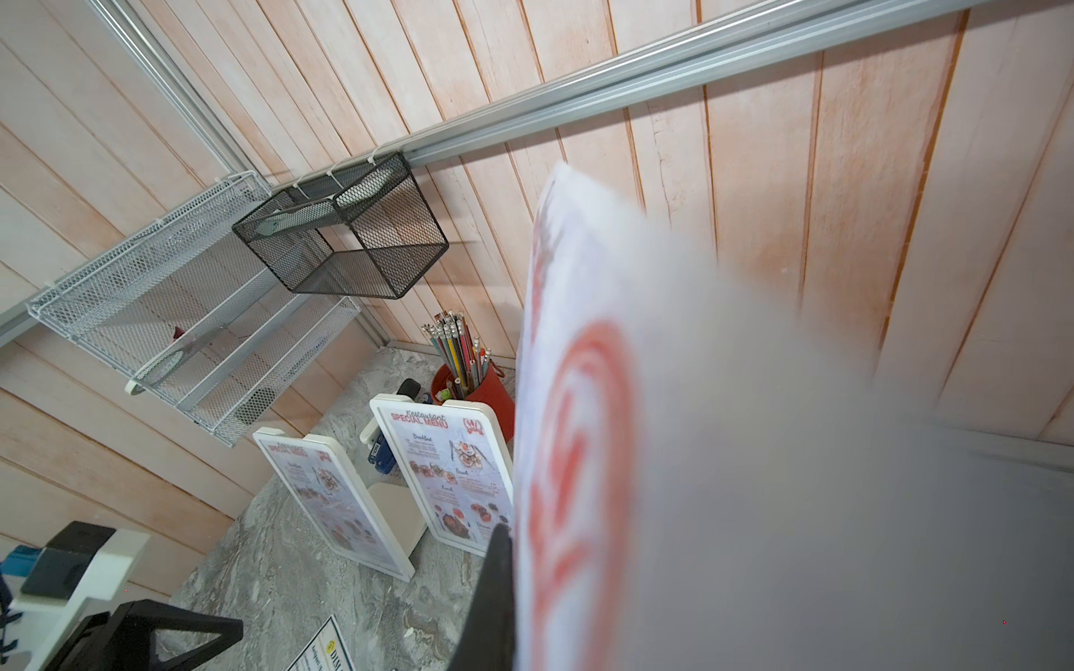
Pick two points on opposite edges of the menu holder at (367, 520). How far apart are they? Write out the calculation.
Actual size ≈ 24.8 cm
Edge pixels: (255, 442), (412, 549)
Apparent size = √((412 - 255)² + (549 - 442)²) = 190 px
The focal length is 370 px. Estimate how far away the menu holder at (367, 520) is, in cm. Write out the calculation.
Distance = focal length × actual size / apparent size = 370 × 24.8 / 190 = 48.3 cm
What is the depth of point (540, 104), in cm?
34.1
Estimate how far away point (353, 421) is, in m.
0.777
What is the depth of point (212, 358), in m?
0.665
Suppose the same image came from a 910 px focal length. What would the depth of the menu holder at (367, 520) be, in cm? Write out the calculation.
Distance = focal length × actual size / apparent size = 910 × 24.8 / 190 = 118.8 cm
